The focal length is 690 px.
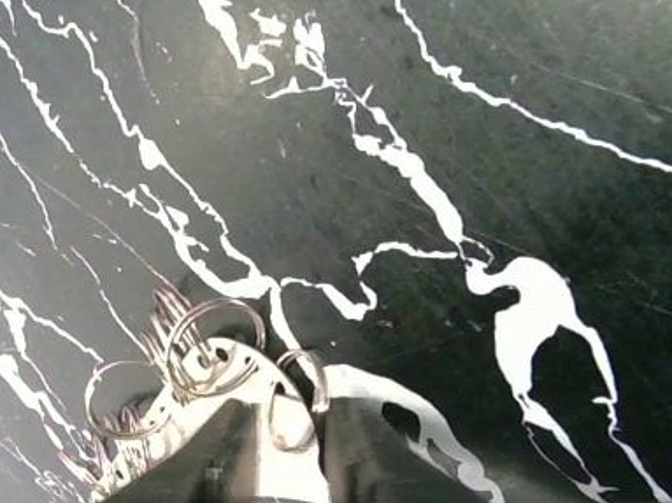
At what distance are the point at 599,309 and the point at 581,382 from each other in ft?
0.05

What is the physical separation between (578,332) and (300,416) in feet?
0.23

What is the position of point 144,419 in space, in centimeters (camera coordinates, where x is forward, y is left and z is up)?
(20.2, 5.8, -5.1)

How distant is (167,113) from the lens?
150mm

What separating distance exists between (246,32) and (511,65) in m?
0.05

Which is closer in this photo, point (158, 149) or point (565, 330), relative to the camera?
point (565, 330)

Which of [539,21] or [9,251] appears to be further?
[9,251]

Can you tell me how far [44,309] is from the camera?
21.6 cm

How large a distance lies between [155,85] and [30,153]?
0.06 meters

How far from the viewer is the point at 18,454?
0.28m

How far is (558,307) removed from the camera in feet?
0.37

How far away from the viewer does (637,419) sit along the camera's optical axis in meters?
0.11

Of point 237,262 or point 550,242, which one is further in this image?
point 237,262

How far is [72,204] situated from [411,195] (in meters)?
0.10

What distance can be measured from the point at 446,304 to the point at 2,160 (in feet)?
0.46

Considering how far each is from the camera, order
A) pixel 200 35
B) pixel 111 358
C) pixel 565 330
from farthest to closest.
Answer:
pixel 111 358 → pixel 200 35 → pixel 565 330

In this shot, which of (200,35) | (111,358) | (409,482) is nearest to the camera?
(409,482)

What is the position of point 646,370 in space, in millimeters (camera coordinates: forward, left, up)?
(108, -48, -19)

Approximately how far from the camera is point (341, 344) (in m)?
0.14

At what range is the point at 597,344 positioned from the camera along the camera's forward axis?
11.1cm

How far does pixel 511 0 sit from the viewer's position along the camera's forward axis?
10.1 centimetres

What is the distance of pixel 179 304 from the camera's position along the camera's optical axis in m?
0.17

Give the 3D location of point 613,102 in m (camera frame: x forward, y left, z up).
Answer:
(0.098, -0.038, 0.020)
